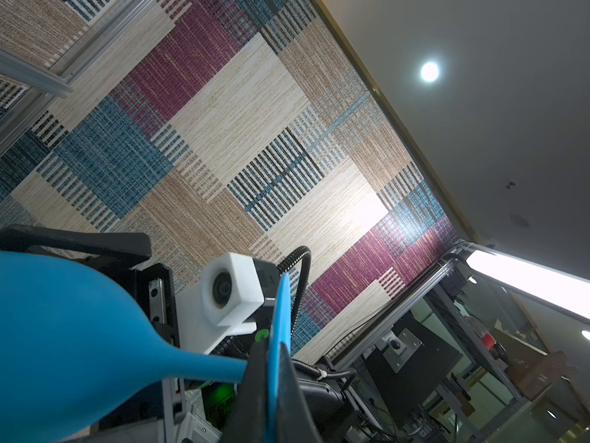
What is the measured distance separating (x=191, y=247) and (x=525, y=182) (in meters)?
2.485

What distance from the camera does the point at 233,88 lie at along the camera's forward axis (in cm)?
59.5

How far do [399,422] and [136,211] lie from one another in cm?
81.4

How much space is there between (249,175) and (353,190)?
0.958 ft

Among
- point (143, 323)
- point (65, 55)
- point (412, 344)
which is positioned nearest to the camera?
point (143, 323)

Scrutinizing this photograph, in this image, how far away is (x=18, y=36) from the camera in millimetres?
390

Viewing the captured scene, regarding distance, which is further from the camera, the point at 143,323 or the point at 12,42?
the point at 12,42

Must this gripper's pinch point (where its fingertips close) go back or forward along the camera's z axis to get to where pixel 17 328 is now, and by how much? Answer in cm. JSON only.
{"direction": "back", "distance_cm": 1.9}

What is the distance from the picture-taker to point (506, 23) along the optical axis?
1.456m

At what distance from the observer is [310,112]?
25.25 inches

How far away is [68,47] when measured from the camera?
48.1 centimetres

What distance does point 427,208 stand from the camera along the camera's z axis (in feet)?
2.542

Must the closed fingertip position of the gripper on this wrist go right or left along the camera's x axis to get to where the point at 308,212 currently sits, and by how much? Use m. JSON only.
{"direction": "right", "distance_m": 0.042}

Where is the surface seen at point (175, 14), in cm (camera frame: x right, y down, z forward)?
(-28.1, -45.5, 54.4)

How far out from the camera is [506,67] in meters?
1.606

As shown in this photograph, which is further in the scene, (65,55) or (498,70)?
(498,70)

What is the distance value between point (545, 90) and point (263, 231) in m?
1.894

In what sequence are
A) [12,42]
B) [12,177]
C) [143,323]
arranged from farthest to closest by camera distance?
1. [12,177]
2. [12,42]
3. [143,323]

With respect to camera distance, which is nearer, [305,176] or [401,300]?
[305,176]

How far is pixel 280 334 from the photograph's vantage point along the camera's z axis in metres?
0.095

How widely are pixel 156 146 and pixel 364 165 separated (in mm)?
547

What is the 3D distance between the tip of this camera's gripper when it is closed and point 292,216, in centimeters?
59.7

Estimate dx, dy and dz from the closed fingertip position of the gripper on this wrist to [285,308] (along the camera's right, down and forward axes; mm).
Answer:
(6, -11, 19)

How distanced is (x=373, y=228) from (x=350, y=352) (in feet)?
1.188

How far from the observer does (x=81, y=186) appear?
56.7 cm

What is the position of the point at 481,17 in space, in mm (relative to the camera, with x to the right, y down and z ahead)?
(1065, -1103, 1514)

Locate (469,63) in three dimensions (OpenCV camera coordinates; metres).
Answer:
(1.151, -0.987, 1.747)
